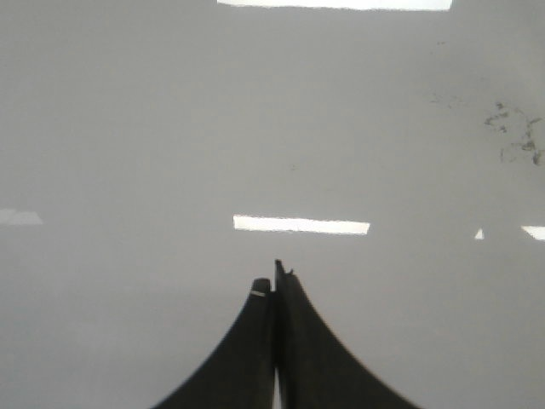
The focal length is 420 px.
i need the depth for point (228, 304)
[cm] 35.7 cm
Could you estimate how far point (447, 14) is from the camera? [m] 0.403 m
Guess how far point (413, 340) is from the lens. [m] 0.355 m
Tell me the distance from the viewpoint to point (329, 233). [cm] 36.7 cm
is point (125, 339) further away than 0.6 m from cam nope
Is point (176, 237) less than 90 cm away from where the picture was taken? yep
